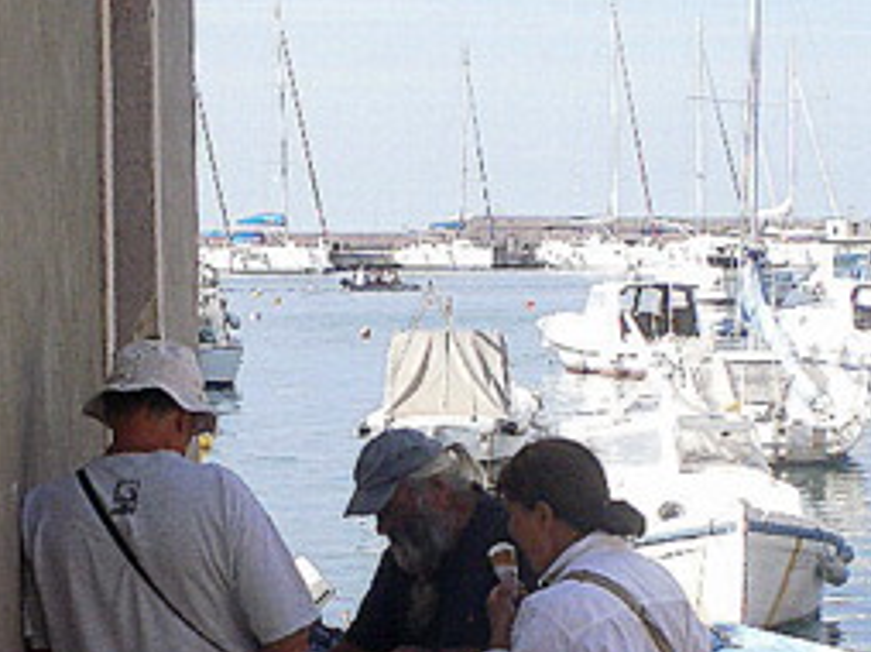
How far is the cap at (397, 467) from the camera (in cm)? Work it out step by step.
Edges: (347, 513), (443, 441)
Physical size ~ 26.0 cm
Size in pixels = sqrt((443 - 347)**2 + (513 - 441)**2) = 120 px
Focal length ~ 3010 px
Depth = focal length * physical size / size in pixels = 3010 * 26.0 / 120 = 652.2 cm
